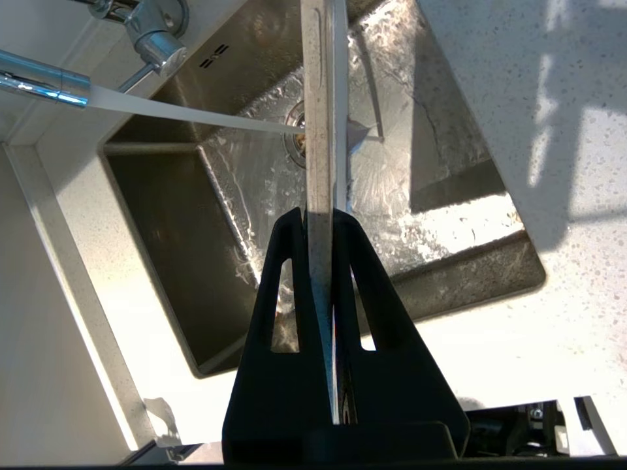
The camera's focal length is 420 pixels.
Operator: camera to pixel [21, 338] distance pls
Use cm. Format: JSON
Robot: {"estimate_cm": 67.0}
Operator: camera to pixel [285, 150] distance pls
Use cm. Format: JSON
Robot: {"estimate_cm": 77.7}
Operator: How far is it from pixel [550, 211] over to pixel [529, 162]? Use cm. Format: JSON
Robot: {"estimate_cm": 4.5}
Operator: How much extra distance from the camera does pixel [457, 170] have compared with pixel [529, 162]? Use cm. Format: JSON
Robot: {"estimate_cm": 23.3}
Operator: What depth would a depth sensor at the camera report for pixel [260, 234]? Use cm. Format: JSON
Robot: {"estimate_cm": 83.8}
